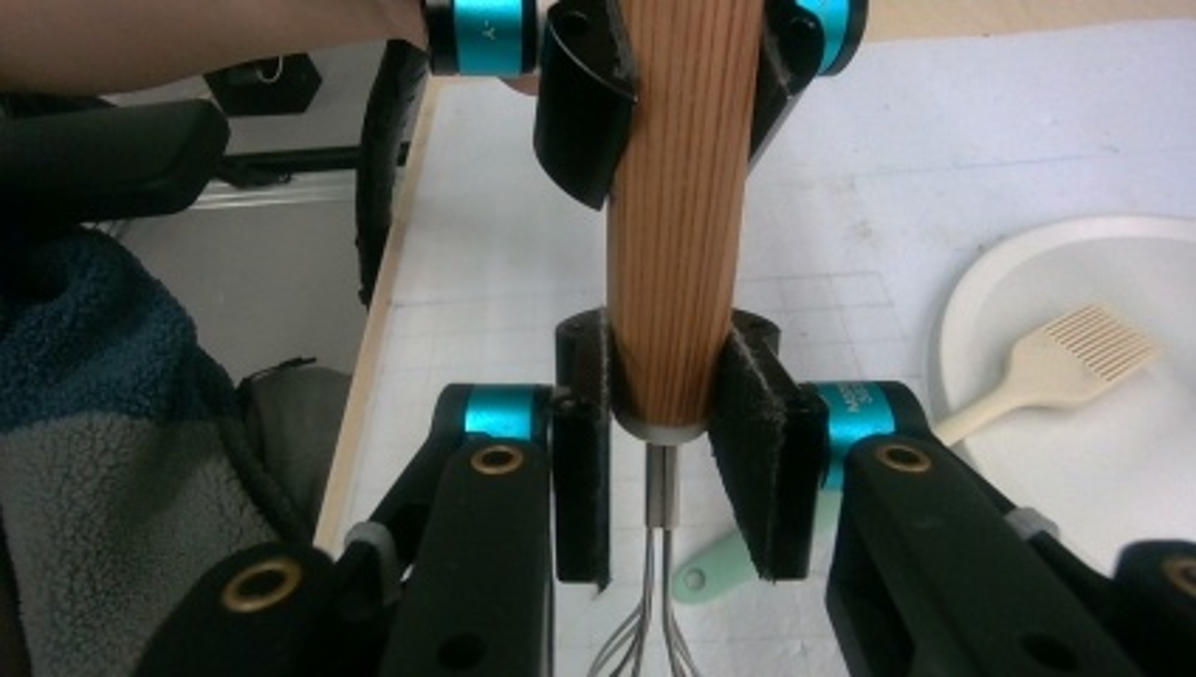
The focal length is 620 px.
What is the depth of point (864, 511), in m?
0.066
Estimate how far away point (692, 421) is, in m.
0.103
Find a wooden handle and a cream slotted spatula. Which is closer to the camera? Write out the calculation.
Wooden handle: at (695, 35), depth ~ 8.9 cm
Cream slotted spatula: at (1078, 356), depth ~ 23.0 cm
Compare the depths: 8.9 < 23.0
Closer to the camera: wooden handle
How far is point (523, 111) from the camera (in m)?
0.402
